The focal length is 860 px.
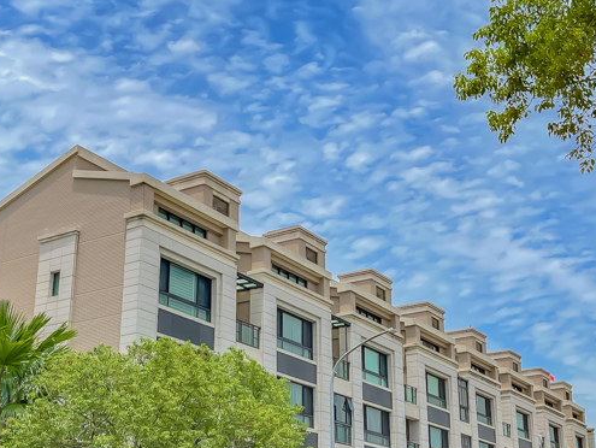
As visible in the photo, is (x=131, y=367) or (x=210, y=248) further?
(x=210, y=248)

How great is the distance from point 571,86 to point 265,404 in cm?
1239

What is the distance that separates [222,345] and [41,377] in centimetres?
1672

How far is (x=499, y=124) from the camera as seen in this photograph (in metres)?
12.3

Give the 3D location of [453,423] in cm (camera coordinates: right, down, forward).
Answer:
(1077, 1383, 5929)

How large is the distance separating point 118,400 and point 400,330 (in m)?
40.7

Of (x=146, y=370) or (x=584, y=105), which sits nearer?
(x=584, y=105)

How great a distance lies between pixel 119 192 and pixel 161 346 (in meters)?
16.1

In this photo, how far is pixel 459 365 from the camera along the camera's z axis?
6396 cm

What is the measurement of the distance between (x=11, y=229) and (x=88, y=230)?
551 cm

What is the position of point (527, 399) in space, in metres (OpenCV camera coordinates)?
(20.25, 15.45, 75.30)

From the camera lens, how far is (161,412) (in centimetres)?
1863

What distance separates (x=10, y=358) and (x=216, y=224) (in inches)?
647

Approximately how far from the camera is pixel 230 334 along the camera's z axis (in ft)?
123

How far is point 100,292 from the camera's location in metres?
34.1

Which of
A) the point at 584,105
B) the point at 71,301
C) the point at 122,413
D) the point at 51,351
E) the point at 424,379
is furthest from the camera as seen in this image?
the point at 424,379

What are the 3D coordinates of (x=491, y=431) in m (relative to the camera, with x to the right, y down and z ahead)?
(14.96, 16.05, 65.93)

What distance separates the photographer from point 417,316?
6231 cm

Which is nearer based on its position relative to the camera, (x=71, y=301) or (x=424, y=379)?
(x=71, y=301)

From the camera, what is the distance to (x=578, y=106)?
462 inches

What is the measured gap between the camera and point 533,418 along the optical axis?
76.5 m

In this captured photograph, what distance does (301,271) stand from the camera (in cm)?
4594

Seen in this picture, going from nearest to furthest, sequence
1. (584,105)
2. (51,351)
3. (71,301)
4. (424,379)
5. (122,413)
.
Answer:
1. (584,105)
2. (122,413)
3. (51,351)
4. (71,301)
5. (424,379)
